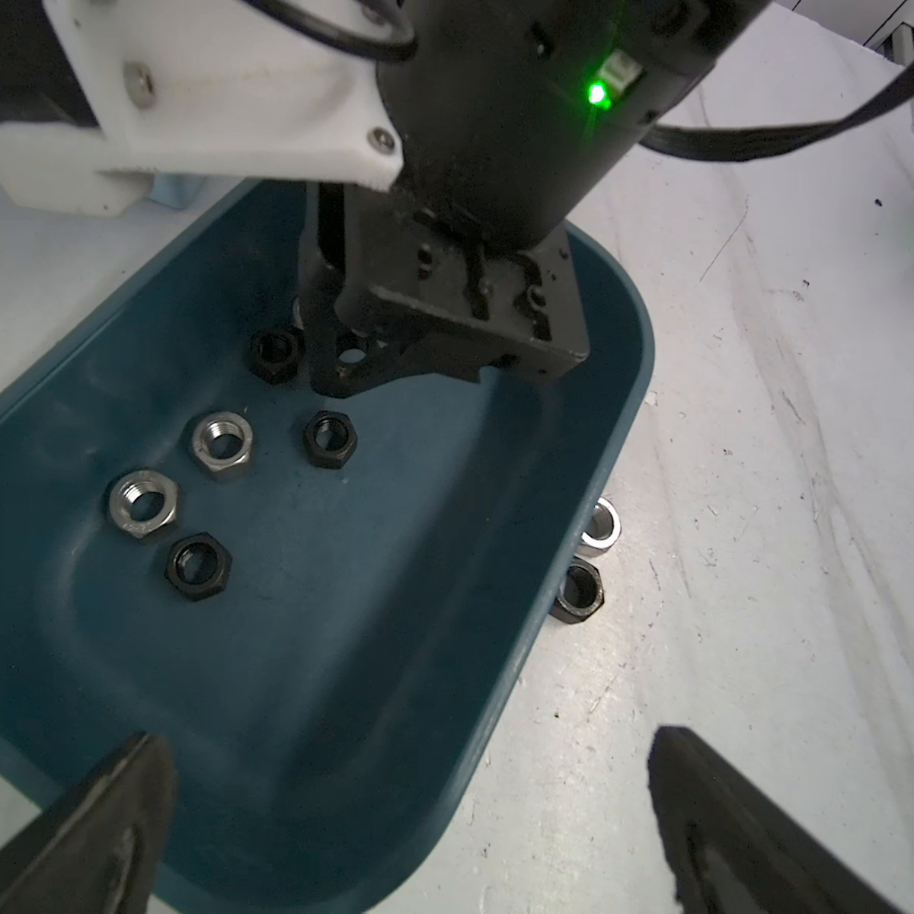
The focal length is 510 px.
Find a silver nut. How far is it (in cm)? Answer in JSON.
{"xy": [134, 509], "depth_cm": 19.4}
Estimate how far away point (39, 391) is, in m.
0.155
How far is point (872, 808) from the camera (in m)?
0.218
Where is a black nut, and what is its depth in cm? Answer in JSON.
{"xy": [199, 563], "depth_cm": 19.3}
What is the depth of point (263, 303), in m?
0.223
